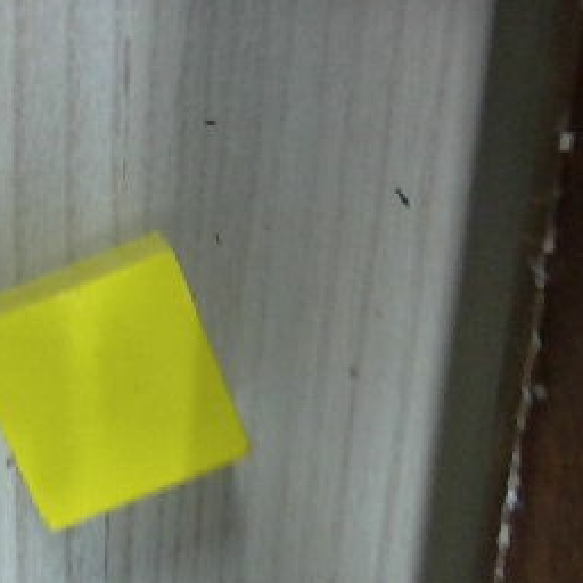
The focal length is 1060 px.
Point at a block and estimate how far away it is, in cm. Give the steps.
Location: (92, 358)
Opposite edges: (0, 424), (207, 341)
Size in the image = sqrt((207 - 0)**2 + (424 - 341)**2) = 223 px
Real size ~ 4.8 cm
Depth = focal length * real size / size in the image = 1060 * 4.8 / 223 = 22.8 cm
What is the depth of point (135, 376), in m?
0.227
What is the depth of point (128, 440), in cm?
23.1
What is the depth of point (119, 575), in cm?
29.1
